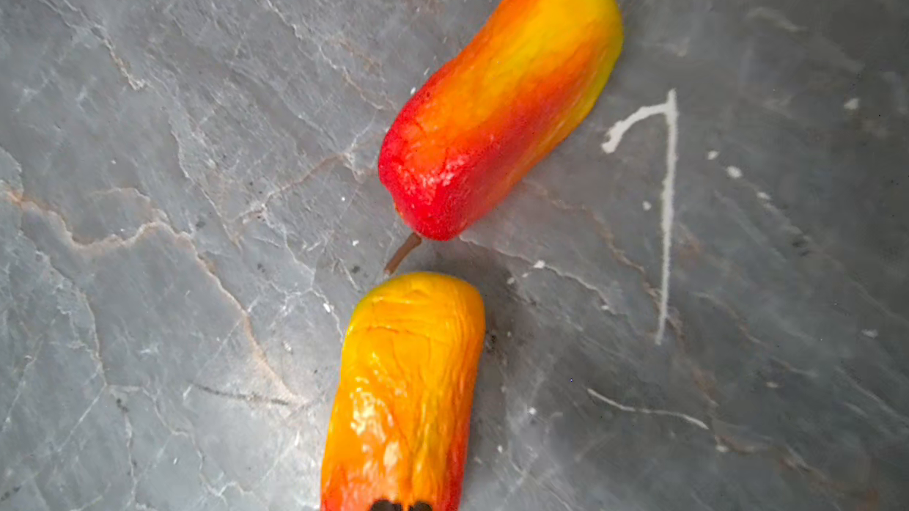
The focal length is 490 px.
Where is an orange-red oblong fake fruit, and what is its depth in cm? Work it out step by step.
Pixel: (503, 102)
Edges: (453, 58), (560, 142)
Apparent span = √((560 - 453)² + (142 - 58)²) = 136 px
Actual span ≈ 3.6 cm
Distance = focal length · actual span / apparent span = 490 · 3.6 / 136 = 13.0 cm
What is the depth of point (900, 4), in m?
0.135
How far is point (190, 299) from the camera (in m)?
0.177
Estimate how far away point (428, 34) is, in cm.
16.4
